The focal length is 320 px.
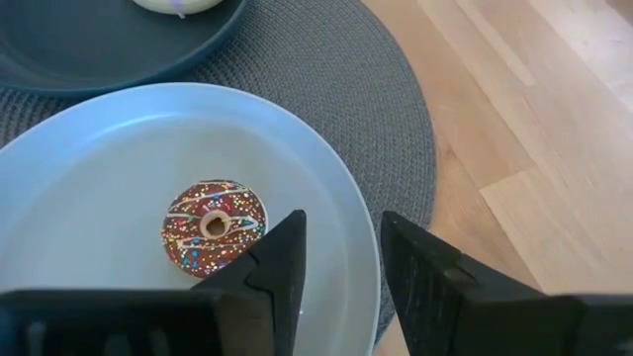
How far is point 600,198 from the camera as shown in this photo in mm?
193

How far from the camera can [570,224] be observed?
0.184 metres

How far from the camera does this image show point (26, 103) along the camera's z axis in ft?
0.626

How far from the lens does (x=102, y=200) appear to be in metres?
0.165

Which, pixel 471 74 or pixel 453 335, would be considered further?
pixel 471 74

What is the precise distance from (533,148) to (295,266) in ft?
0.647

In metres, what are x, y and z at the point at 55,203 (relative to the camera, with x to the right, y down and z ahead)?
(-0.131, 0.013, 0.161)

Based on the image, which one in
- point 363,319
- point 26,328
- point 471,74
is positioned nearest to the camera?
point 26,328

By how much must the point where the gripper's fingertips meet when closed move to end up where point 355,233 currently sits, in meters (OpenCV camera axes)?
(0.009, 0.009, 0.050)

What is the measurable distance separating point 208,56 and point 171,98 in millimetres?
54

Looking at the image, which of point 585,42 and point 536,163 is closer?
point 536,163

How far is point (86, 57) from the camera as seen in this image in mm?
205

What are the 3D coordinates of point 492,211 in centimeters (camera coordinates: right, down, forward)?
(10.1, 1.9, 18.4)

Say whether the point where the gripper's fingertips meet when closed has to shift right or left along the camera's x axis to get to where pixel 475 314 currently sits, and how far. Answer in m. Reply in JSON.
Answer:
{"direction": "right", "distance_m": 0.018}

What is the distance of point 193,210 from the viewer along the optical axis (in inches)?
5.94

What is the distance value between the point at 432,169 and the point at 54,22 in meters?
0.265

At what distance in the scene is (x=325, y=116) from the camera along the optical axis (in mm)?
204

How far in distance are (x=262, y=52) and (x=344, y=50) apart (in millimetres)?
57

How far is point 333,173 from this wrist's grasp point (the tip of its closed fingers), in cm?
6.2

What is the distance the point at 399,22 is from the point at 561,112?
131 millimetres

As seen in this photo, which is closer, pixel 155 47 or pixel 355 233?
pixel 355 233

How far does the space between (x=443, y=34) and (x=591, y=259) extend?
177mm

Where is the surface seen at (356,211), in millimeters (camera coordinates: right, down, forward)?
(20, 16, 160)

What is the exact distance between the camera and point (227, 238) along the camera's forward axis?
0.147 m

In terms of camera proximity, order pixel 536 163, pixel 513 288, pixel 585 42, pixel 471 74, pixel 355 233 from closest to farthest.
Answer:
pixel 513 288 → pixel 355 233 → pixel 536 163 → pixel 471 74 → pixel 585 42

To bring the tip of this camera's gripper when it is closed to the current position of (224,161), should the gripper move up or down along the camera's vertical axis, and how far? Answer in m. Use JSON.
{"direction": "up", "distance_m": 0.028}

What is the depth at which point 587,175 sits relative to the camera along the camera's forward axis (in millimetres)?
199
